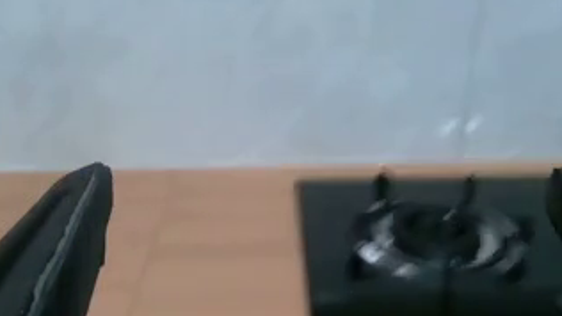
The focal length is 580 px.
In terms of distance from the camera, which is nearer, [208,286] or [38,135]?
[208,286]

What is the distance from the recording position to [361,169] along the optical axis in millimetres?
958

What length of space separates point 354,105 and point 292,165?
0.474 ft

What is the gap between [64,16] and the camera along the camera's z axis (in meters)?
0.879

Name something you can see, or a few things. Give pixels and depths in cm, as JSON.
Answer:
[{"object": "stove", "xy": [454, 279], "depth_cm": 65.7}]

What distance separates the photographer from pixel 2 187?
0.897 metres

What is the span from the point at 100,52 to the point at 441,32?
52.6 cm

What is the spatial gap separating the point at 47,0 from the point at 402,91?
55.8 centimetres

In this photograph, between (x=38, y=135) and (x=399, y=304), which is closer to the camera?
(x=399, y=304)

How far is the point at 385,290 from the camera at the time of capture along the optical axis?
2.103 ft

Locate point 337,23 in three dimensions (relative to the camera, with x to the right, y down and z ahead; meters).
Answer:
(0.086, -0.202, 0.894)

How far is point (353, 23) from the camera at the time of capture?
2.936 feet

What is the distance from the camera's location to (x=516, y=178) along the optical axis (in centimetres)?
91.7

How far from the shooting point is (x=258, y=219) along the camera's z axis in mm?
800

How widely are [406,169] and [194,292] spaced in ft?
1.518

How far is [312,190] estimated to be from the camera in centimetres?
87.2

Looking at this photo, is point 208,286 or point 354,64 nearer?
point 208,286

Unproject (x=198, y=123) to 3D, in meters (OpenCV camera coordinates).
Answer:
(-0.134, -0.055, 0.956)
